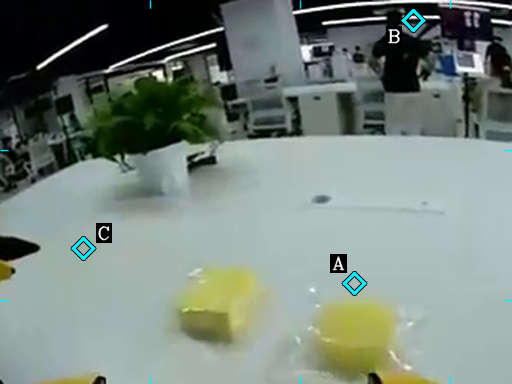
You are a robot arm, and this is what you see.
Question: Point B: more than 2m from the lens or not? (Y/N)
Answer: Y

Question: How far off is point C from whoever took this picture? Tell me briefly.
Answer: It's about 0.654m away.

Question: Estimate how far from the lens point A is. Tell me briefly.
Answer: 0.407m.

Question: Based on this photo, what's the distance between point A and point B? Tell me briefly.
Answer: I'd say 6.319m.

